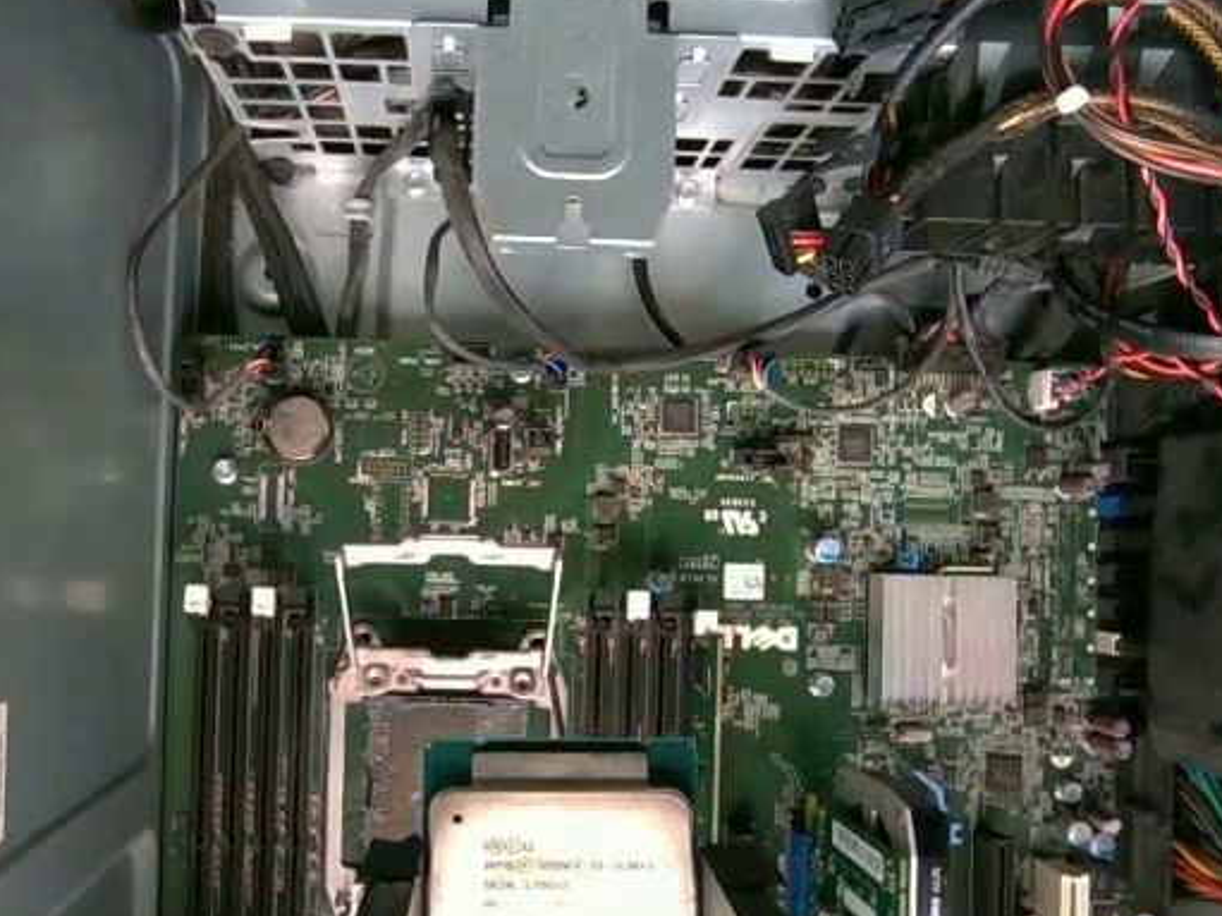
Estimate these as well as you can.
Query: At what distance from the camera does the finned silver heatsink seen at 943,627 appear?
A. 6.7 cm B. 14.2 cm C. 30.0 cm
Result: C
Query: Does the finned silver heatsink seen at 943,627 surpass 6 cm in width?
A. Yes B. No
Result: B
